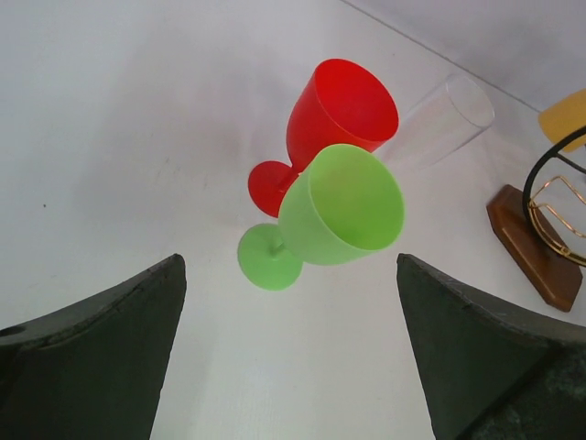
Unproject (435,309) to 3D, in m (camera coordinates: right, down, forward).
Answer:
(0.043, 0.027, 0.110)

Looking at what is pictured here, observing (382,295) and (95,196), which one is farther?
(382,295)

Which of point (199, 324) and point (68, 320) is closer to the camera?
point (68, 320)

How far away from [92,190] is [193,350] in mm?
178

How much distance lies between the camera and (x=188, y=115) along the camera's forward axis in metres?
0.410

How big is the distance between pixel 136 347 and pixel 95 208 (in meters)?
0.273

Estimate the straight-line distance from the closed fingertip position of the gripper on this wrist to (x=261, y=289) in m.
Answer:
0.232

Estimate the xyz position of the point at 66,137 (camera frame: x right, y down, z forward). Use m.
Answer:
(-0.223, -0.081, 0.343)

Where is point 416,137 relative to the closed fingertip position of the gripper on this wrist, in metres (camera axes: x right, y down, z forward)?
(0.106, -0.091, 0.157)

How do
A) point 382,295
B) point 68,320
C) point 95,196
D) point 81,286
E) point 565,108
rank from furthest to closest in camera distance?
1. point 565,108
2. point 382,295
3. point 95,196
4. point 81,286
5. point 68,320

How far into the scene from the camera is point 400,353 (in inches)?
16.44

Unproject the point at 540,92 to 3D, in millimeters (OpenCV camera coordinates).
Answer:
(564, -296, 811)

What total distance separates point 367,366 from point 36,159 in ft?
1.287

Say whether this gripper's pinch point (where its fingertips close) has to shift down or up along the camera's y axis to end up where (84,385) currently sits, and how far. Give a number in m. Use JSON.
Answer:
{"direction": "down", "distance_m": 0.018}

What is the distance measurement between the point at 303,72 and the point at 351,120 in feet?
0.742

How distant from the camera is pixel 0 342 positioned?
0.064 meters

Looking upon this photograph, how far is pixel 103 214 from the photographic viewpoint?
33.3cm

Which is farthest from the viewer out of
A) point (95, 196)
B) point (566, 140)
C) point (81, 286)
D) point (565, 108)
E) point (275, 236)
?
point (565, 108)

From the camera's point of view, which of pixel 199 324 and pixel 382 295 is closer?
pixel 199 324

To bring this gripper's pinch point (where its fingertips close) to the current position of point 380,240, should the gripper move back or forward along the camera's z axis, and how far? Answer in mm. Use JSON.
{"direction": "forward", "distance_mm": 114}

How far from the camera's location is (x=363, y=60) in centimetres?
59.6

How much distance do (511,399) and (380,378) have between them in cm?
35.4

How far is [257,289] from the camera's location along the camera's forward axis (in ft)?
1.218

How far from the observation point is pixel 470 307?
9.0 cm

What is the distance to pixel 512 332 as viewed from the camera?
72 mm

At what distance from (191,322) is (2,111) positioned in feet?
0.862

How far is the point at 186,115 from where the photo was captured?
0.410 m
